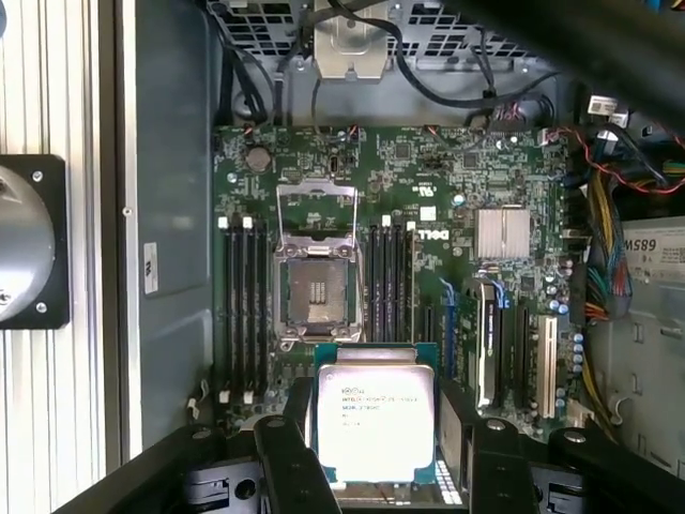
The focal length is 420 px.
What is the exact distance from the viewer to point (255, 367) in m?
0.367

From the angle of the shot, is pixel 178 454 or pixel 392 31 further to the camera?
pixel 392 31

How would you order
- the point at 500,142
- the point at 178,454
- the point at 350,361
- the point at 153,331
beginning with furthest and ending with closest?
the point at 500,142
the point at 153,331
the point at 350,361
the point at 178,454

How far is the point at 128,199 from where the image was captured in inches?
8.45

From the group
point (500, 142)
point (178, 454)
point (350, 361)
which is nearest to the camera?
point (178, 454)

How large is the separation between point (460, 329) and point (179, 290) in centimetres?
21.3

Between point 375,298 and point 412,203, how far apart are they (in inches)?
3.42

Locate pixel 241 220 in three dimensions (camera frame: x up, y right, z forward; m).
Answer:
(0.035, -0.084, 0.349)

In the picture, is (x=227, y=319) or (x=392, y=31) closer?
(x=392, y=31)

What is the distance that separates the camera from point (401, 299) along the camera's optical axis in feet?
1.190

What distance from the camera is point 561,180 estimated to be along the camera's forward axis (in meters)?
0.362

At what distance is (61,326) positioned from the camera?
15.13 inches

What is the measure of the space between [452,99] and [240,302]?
0.847ft

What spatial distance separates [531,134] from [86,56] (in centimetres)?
40.4

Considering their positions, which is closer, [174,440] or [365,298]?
[174,440]

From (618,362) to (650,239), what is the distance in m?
0.100

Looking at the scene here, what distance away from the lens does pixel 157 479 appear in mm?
87

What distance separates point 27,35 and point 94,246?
7.88 inches

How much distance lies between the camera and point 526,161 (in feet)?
1.185

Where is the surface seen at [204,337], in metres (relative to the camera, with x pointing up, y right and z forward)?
(-0.065, -0.118, 0.360)

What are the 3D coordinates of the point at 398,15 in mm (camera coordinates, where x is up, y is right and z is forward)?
(175, 39, 297)

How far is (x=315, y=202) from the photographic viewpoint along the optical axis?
1.191 feet

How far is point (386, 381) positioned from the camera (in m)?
0.151
